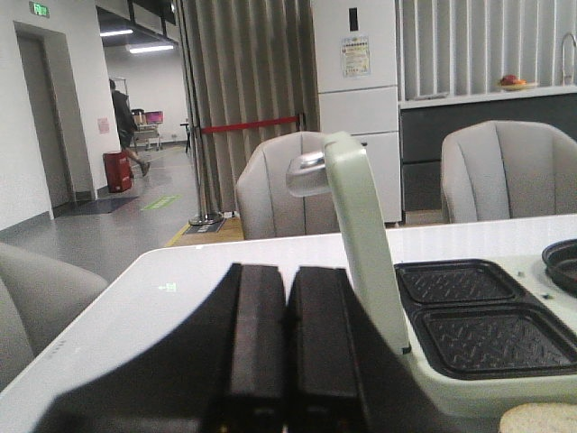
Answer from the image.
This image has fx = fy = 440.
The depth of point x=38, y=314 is 28.0 inches.
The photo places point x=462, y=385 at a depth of 13.8 inches.
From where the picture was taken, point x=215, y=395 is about 2.7 inches away.
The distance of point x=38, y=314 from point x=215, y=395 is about 30.2 inches.
